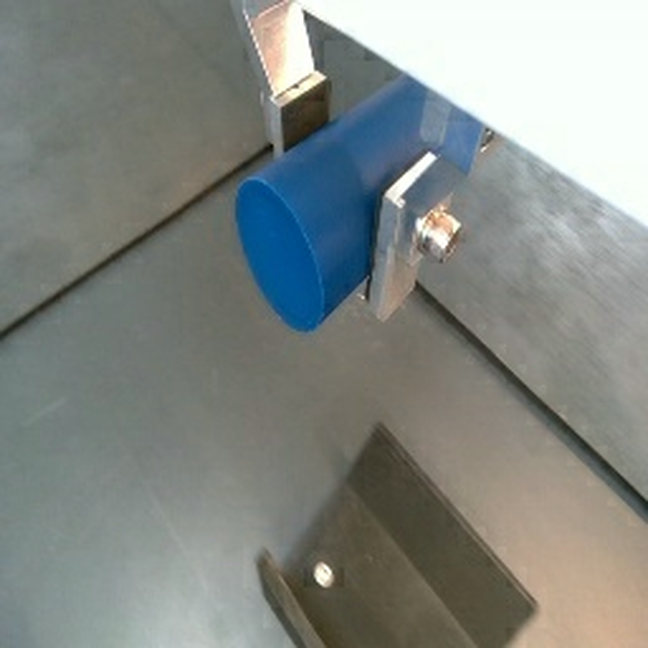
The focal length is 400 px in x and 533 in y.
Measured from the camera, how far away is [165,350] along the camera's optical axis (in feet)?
1.052

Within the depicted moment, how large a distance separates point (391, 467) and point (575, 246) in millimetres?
195

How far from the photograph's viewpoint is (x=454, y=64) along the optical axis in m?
0.074

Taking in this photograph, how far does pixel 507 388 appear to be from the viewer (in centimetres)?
32.6

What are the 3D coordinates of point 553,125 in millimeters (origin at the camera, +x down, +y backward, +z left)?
(-25, -64, -39)

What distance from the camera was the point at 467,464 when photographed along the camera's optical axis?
0.295 meters

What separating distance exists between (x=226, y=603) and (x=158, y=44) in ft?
1.153

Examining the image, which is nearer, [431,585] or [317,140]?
[317,140]

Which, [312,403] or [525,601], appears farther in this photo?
[312,403]

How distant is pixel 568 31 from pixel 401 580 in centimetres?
24.7

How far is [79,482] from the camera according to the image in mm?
270

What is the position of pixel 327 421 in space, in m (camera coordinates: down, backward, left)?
(0.054, -0.303, -0.009)

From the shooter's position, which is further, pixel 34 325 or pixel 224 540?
pixel 34 325

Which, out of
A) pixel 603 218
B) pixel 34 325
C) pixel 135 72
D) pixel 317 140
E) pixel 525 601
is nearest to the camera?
pixel 317 140

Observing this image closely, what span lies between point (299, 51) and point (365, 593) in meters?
0.228

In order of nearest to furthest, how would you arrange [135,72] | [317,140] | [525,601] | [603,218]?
1. [317,140]
2. [525,601]
3. [603,218]
4. [135,72]

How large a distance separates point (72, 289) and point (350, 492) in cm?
26.8

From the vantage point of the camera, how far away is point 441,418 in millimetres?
310

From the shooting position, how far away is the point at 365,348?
33.4cm

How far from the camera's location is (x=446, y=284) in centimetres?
34.7

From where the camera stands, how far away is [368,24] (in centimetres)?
8.6

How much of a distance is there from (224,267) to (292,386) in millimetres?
112

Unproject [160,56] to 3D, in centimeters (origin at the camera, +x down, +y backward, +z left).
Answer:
(-18.5, -35.8, 14.2)
